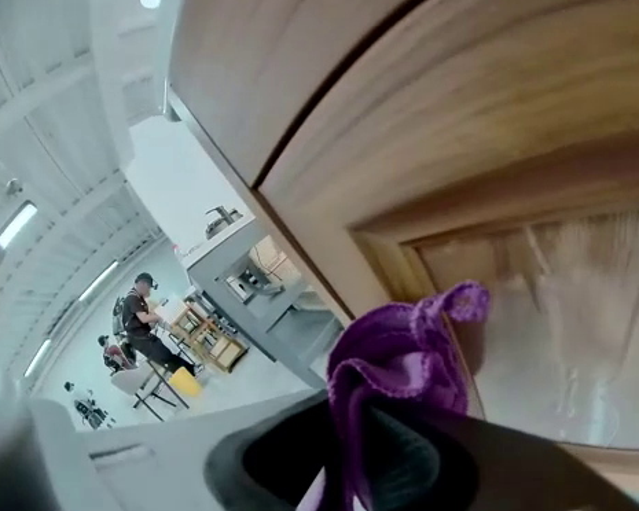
In this photo, of point (370, 261) and point (315, 253), the more distant one is point (315, 253).
Along the camera's viewing axis, the cloth seen at (390, 367) is 88 millimeters out.
Given point (492, 195) and point (293, 147), the farther one from the lens is point (293, 147).
From point (293, 147) to the cloth seen at (390, 367) it is 105 millimeters.
Point (411, 172) has a depth from the camera of 53 millimeters.
The range from the camera to point (441, 110) is 38 millimeters.
Going straight from point (441, 110) to point (492, 195) covers 26 millimeters.
Point (444, 238) lies at a distance from point (370, 261) of about 33 millimeters.
